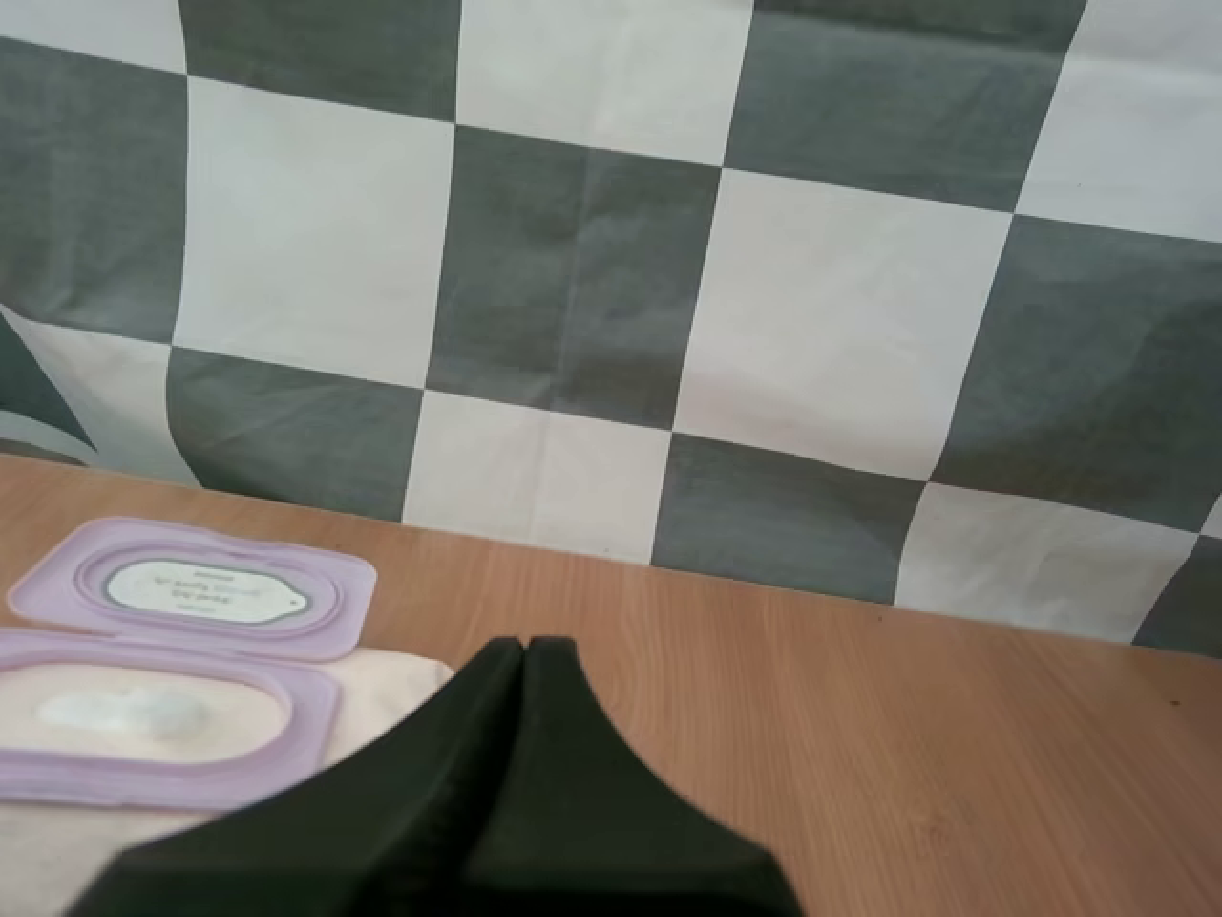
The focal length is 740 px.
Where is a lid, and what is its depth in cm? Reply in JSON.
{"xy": [172, 583], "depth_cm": 26.7}
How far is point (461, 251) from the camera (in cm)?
44.0
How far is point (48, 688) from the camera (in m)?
0.206
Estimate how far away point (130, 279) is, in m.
0.445
